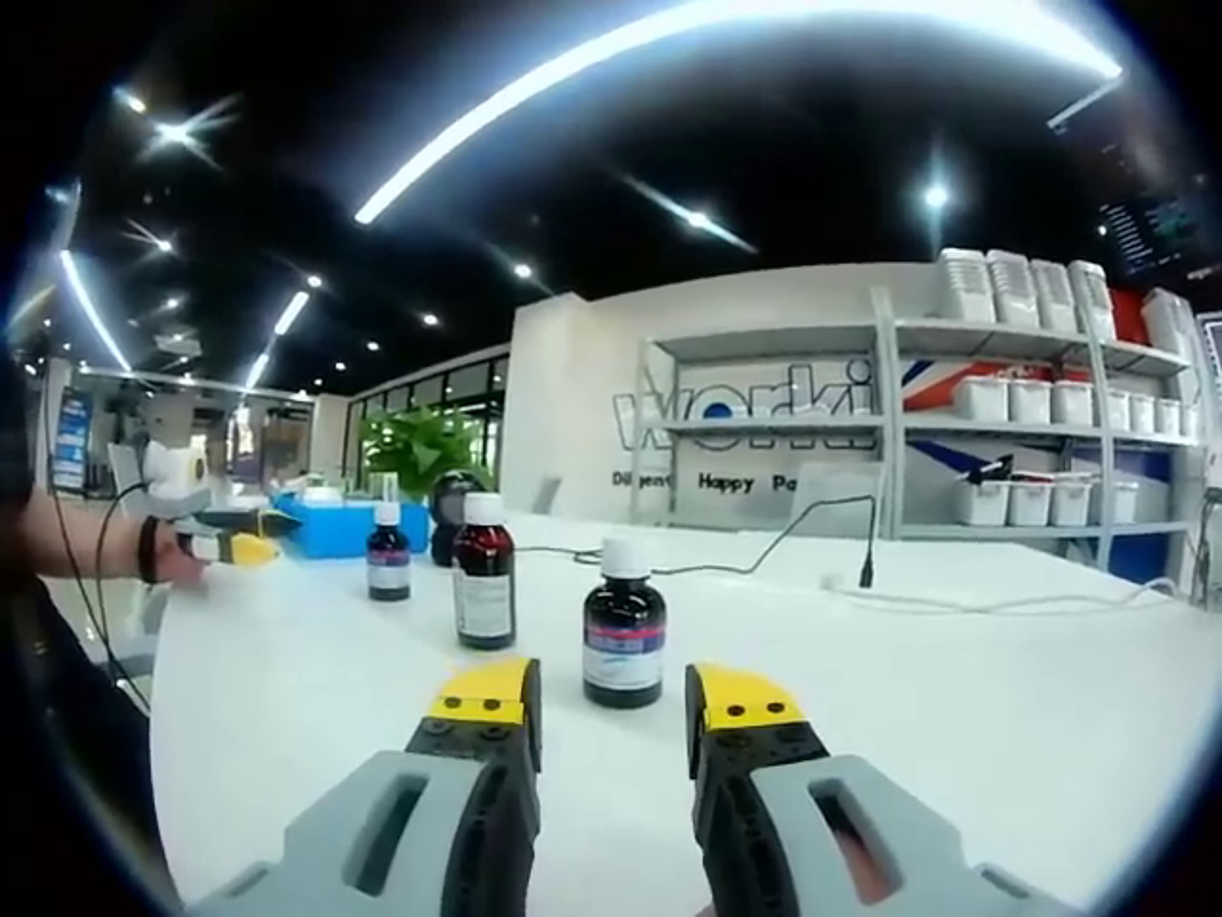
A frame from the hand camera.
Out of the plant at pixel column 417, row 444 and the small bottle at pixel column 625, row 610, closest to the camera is the small bottle.
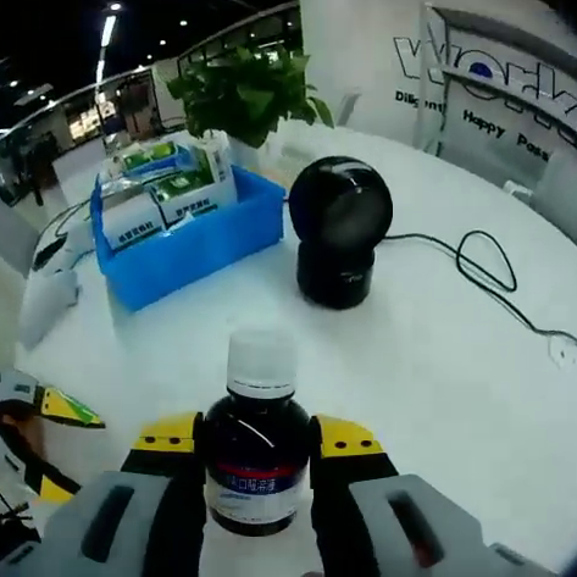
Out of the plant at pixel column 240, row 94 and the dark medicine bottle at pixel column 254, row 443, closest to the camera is the dark medicine bottle.
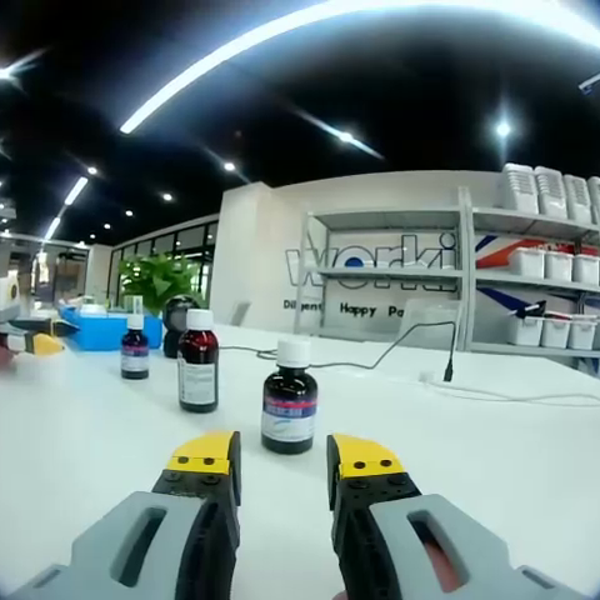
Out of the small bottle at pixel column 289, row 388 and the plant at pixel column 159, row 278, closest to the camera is the small bottle.
